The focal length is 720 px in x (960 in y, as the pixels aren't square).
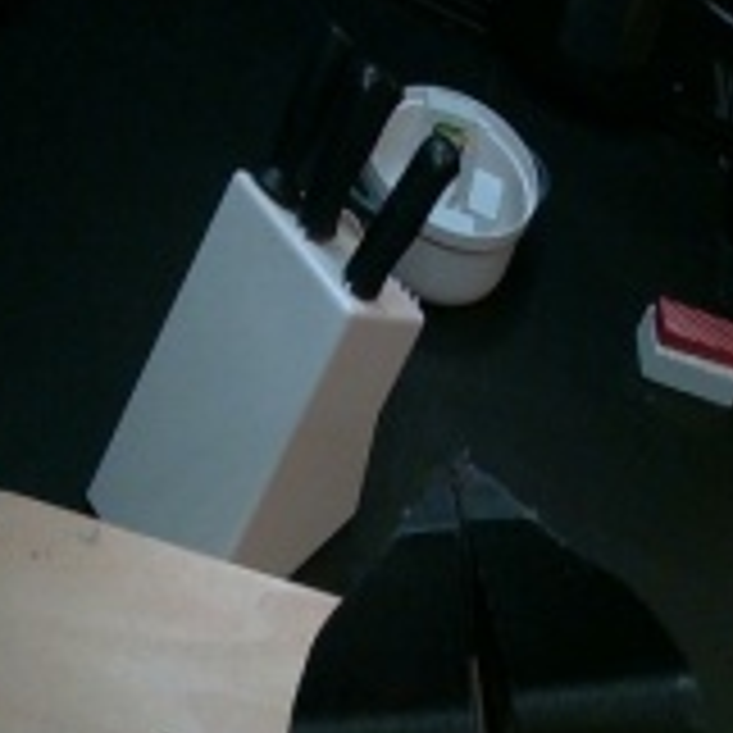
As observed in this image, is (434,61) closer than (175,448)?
No

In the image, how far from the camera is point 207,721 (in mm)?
201

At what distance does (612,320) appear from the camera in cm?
49.5

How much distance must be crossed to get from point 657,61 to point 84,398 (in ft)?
1.888

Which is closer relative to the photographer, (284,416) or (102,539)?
(102,539)

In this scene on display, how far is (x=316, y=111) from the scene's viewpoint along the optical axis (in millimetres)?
280

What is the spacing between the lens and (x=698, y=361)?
1.498 feet

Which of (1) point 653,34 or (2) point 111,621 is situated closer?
(2) point 111,621

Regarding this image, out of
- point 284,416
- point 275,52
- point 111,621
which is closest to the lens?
point 111,621

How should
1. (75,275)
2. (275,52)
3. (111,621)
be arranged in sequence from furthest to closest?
1. (275,52)
2. (75,275)
3. (111,621)

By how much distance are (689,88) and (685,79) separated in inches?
0.42

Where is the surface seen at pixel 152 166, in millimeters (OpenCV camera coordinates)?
(-137, -97, 480)

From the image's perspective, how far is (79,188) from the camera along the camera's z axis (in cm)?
45.7

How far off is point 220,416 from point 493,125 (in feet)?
0.945

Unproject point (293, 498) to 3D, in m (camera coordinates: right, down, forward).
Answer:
(-0.029, 0.041, 0.299)

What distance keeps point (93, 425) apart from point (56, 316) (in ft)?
0.196

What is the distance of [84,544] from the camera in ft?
0.723

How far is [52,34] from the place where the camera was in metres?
0.527

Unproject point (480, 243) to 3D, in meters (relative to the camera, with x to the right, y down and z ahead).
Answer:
(0.069, -0.056, 0.431)

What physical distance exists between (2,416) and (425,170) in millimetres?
240

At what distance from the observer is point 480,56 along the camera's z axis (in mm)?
635

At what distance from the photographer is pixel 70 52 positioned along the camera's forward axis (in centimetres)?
52.1

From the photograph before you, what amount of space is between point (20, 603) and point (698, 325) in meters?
0.411
